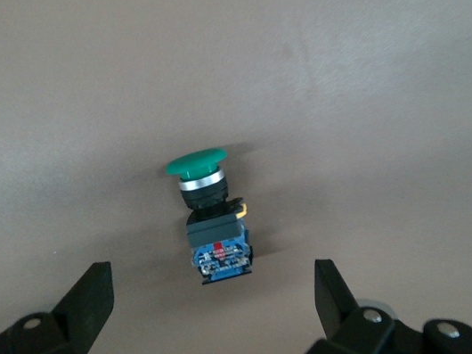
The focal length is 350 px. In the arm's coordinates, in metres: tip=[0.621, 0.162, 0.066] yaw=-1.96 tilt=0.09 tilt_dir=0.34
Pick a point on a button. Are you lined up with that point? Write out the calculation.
Button: pixel (214, 226)
Where the gripper would land: (221, 238)
Gap right in the picture ≈ -0.004 m
Gap up in the picture ≈ 0.007 m
Picture right, in the arm's axes = (cos(yaw), sin(yaw)) = (cos(-1.96), sin(-1.96)) = (-0.379, -0.925)
Picture up, in the arm's axes = (-sin(yaw), cos(yaw)) = (0.925, -0.379)
Move = gap right × picture right + gap up × picture up = -0.004 × (-0.379, -0.925) + 0.007 × (0.925, -0.379) = (0.008, 0.001) m
New position = tip + move = (0.621, 0.162) + (0.008, 0.001) = (0.629, 0.163) m
Distance to move = √(0.008² + 0.001²) = 0.008 m
Lined up (within 0.02 m)? 0.008 < 0.02, so yes
